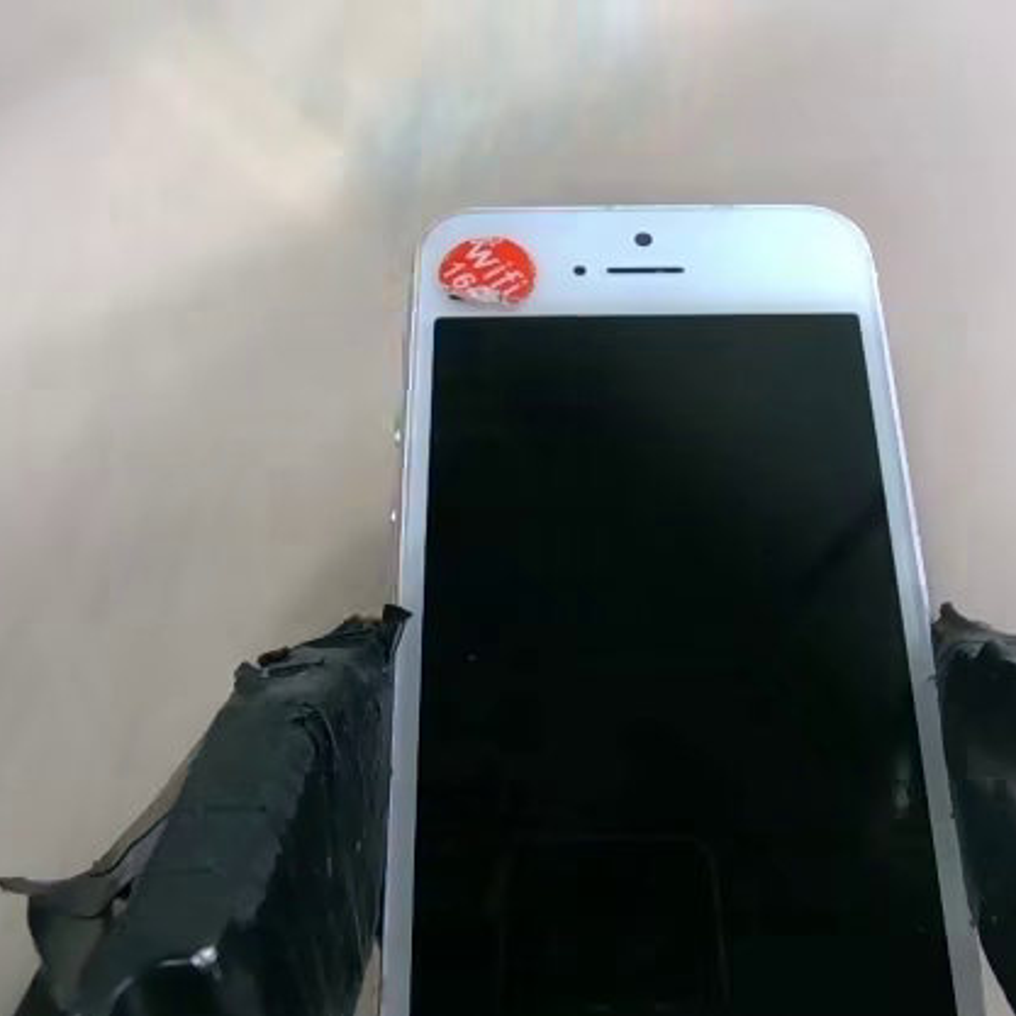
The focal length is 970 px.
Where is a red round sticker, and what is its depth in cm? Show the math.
Pixel: (486, 266)
Edge pixels: (439, 269), (537, 269)
Size in the image = 537 - 439 = 98 px
Physical size ≈ 1.3 cm
Depth = focal length × physical size / size in the image = 970 × 1.3 / 98 = 12.9 cm
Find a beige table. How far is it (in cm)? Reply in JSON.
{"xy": [64, 366], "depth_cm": 13.6}
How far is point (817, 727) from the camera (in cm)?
9.8
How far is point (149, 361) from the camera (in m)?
0.14
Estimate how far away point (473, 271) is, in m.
0.12
